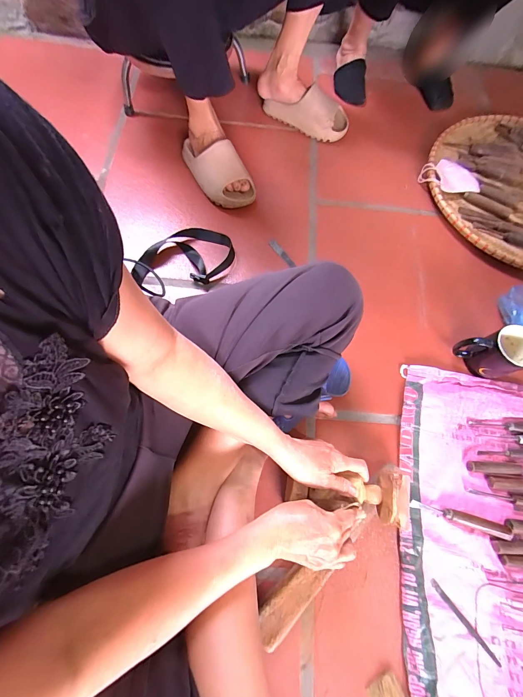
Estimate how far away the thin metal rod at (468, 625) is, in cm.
49.5
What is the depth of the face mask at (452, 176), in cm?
81.0
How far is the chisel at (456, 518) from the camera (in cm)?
53.4
